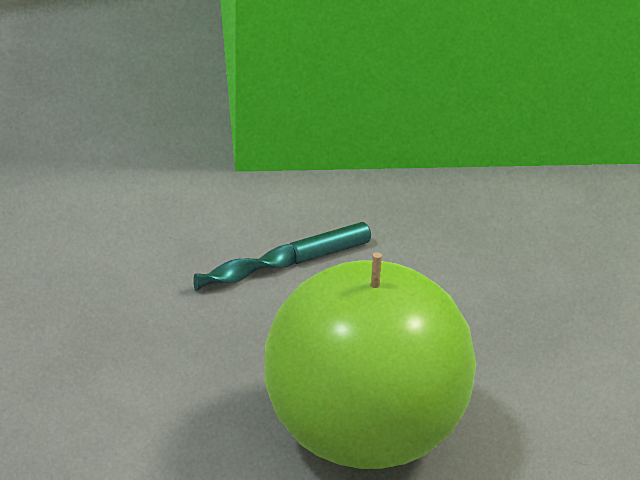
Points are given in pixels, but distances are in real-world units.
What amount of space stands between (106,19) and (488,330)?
0.270 meters

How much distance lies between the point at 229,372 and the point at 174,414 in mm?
25

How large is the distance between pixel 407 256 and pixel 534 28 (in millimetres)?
98

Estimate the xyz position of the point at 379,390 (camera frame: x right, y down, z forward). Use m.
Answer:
(0.016, 0.040, 0.369)

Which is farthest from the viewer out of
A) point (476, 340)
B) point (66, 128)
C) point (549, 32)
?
point (66, 128)

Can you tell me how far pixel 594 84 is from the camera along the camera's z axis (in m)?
0.528

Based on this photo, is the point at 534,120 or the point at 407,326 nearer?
the point at 407,326

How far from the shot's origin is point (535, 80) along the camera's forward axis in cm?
52.4

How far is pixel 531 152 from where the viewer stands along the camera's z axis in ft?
1.779

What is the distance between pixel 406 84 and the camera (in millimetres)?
520

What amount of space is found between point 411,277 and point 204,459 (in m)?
0.081

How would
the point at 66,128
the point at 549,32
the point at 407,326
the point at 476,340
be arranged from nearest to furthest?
the point at 407,326 → the point at 476,340 → the point at 549,32 → the point at 66,128

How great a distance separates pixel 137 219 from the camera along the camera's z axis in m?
0.505

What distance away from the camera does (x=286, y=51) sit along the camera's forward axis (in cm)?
50.7

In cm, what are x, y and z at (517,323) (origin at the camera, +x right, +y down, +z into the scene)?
(6.5, 2.8, 46.2)

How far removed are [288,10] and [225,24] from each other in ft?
0.351

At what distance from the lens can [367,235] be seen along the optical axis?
0.493 meters

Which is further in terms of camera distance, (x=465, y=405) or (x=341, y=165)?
(x=341, y=165)

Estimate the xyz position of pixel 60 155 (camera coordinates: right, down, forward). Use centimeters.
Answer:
(-10.0, -3.3, 54.0)

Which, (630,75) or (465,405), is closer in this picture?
(465,405)

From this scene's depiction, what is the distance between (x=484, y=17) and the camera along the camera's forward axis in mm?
507

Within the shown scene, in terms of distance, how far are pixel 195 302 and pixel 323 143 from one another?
0.319 feet

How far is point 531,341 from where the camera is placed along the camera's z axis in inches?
17.90
